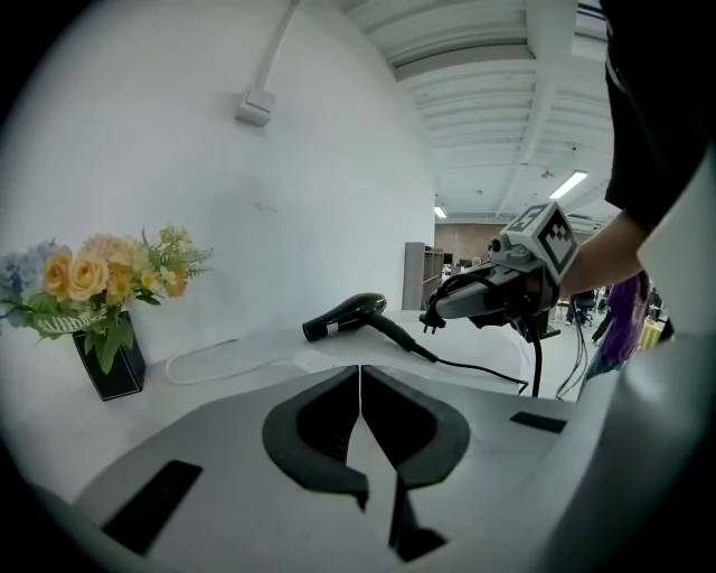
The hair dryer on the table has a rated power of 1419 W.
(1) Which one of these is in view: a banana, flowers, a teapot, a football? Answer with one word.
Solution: Flowers
(2) Compute the norm of the vector from the spot @ x=429, y=322 to pixel x=234, y=318. Use inches. Round it. Spell it out.
Solution: Sixteen inches.
(3) So how far away from us is pixel x=218, y=272 in this picture in inches? Round it. Spell it out.
Solution: Twelve inches.
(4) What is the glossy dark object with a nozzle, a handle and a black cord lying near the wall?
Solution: A hair dryer
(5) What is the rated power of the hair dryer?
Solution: The hair dryer's rated power is 1419 W.
(6) Of the two, pixel x=234, y=318 and pixel x=337, y=166, which one is farther back?
Solution: Pixel x=337, y=166.
(7) Identify the one closer to the camera: pixel x=214, y=187 or the spot @ x=429, y=322.
Solution: The spot @ x=429, y=322.
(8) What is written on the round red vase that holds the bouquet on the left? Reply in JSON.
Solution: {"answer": null, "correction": "The bouquet on the left is in a black, angular vase, not a round red one."}
